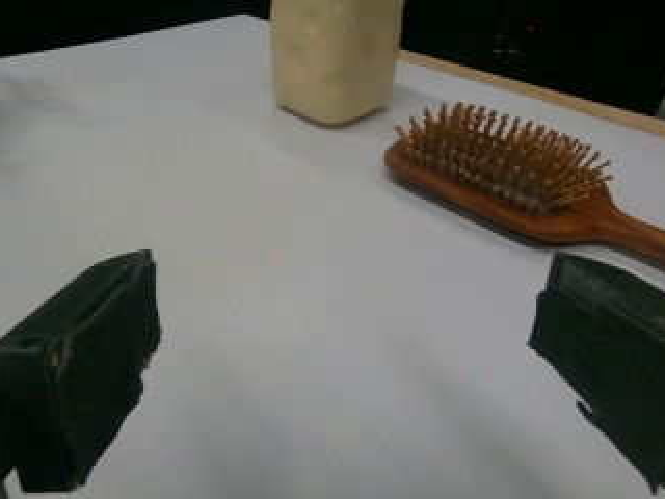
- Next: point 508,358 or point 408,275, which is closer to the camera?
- Checking point 508,358 against point 408,275, the one with less depth is point 508,358.
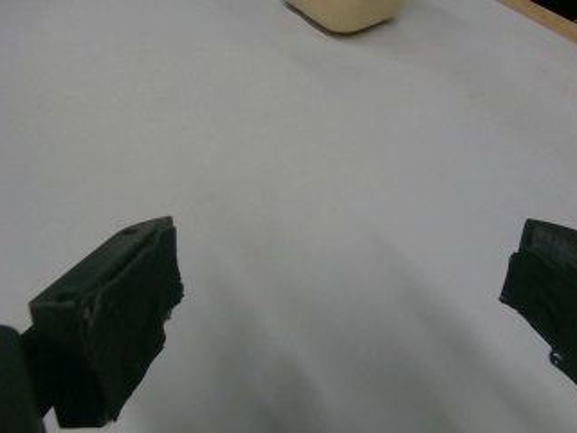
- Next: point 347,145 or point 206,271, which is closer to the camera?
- Checking point 347,145 against point 206,271, the one with less depth is point 206,271.
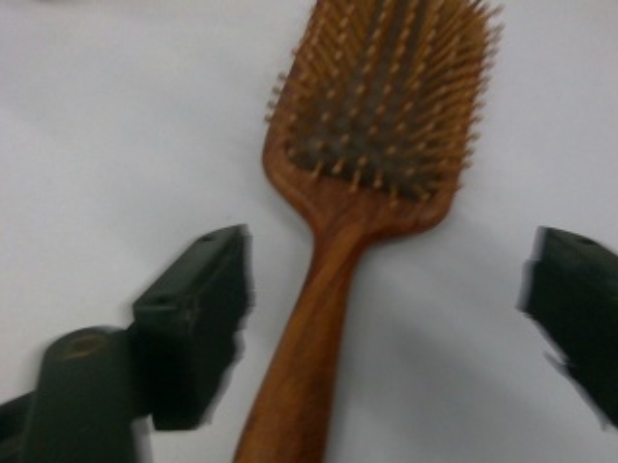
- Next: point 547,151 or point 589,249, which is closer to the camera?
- Checking point 547,151 against point 589,249, the one with less depth is point 589,249.
